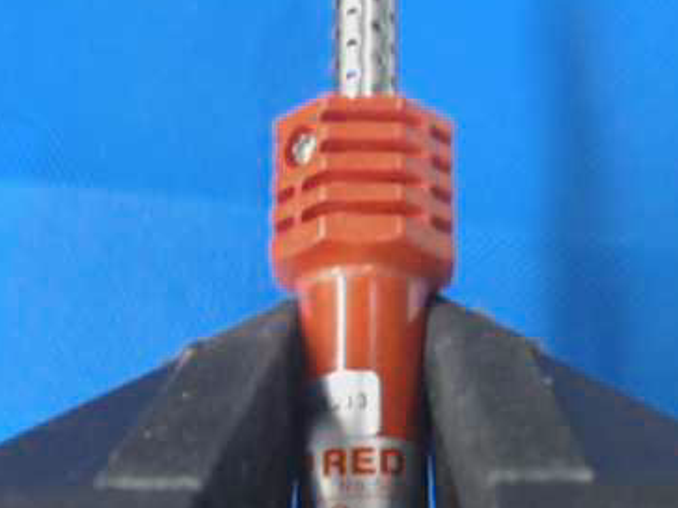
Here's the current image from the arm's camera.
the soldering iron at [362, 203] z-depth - 14.8 centimetres.
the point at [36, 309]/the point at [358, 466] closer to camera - The point at [358, 466].
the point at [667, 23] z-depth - 21.8 centimetres.
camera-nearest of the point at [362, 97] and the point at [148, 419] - The point at [148, 419].
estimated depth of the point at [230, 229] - 21.6 centimetres.
